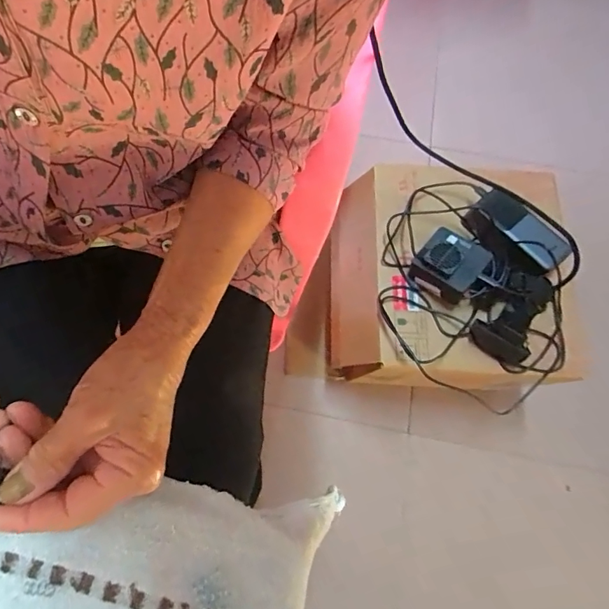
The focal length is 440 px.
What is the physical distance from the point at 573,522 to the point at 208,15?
0.91 m

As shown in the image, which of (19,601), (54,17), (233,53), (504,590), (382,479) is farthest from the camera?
(382,479)

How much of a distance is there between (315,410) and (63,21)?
2.424 feet

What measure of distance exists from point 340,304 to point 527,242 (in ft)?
0.88

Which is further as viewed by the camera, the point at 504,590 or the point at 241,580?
the point at 504,590

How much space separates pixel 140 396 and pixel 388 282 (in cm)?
47.1

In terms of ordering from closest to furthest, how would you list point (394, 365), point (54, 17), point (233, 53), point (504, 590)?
point (54, 17), point (233, 53), point (394, 365), point (504, 590)

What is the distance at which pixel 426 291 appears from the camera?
645 mm

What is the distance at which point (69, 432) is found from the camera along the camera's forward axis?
22.7cm

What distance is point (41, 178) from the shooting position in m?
0.25

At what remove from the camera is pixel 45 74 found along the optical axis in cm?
19.6

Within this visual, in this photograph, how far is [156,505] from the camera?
0.29 metres

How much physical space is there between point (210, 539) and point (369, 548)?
1.789ft

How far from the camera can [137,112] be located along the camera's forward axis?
237mm

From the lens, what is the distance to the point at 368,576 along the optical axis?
0.74 m

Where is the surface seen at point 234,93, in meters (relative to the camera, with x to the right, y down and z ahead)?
(-0.042, -0.125, 0.245)

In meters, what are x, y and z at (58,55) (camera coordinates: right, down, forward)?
(-0.117, -0.119, 0.186)

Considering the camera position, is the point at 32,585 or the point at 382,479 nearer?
the point at 32,585

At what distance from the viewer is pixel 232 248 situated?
307 mm

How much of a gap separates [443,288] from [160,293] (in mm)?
428

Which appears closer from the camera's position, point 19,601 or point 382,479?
point 19,601

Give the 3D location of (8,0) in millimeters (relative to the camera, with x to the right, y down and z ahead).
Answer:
(-123, -127, 158)

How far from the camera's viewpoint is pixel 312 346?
2.762ft
